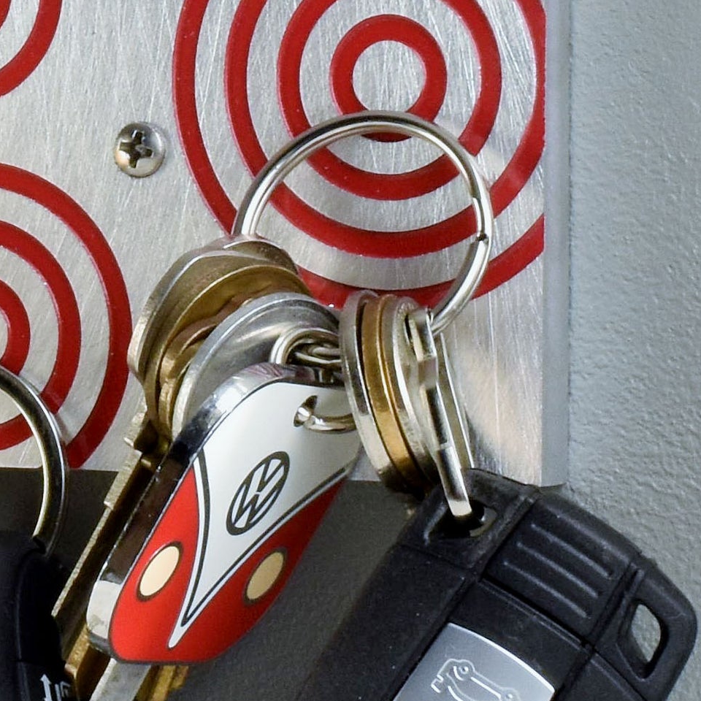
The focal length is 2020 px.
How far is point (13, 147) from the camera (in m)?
0.267
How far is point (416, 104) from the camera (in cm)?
25.4
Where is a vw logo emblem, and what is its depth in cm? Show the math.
Pixel: (257, 492)
Edge pixels: (230, 534), (285, 453)
Span in pixels = √((285 − 230)² + (534 − 453)²) = 98 px
True span ≈ 1.1 cm
Distance = focal length × true span ÷ span in pixels = 2020 × 1.1 ÷ 98 = 22.7 cm
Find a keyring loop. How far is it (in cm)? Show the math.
Pixel: (385, 127)
Edge pixels: (283, 146), (491, 235)
Span in pixels = √((491 − 283)² + (235 − 146)²) = 226 px
True span ≈ 2.8 cm
Distance = focal length × true span ÷ span in pixels = 2020 × 2.8 ÷ 226 = 25.0 cm
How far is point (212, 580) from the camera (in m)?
0.236
